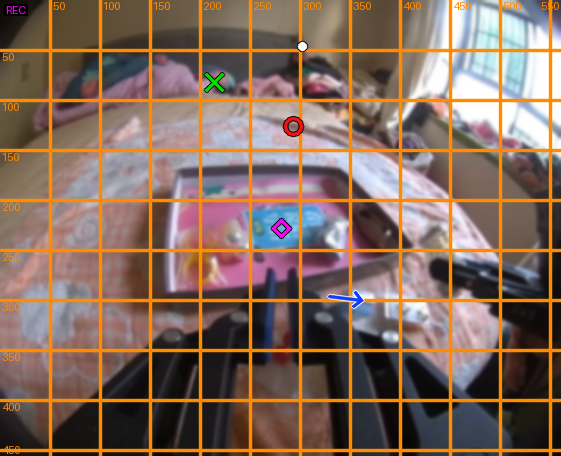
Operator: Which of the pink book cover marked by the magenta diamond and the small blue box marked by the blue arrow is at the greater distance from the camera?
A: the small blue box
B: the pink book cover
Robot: B
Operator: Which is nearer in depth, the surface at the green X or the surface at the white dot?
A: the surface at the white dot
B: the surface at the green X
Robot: B
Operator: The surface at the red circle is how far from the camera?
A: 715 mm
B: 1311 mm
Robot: A
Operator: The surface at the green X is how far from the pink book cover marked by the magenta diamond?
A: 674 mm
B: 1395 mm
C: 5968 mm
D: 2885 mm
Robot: B
